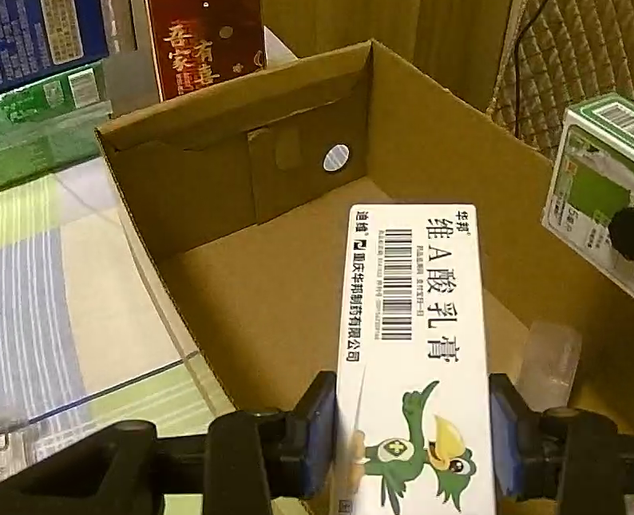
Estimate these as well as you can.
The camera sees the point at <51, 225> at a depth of 19 in.
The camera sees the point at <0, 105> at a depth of 18 in.
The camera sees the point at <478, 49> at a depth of 38 in.
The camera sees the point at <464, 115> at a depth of 14 in.
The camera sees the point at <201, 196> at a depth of 17 in.
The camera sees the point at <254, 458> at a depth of 3 in.
